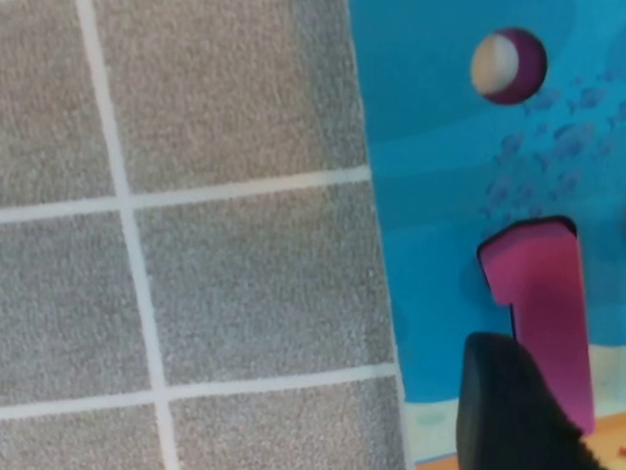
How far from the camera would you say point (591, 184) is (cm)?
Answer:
13.1 cm
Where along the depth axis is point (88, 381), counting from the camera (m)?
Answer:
0.150 m
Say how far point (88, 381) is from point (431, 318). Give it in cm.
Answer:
6.8 cm
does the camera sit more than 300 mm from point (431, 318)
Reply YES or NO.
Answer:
NO
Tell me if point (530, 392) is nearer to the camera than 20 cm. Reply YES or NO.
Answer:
YES
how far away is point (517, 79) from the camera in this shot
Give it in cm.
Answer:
12.8 cm
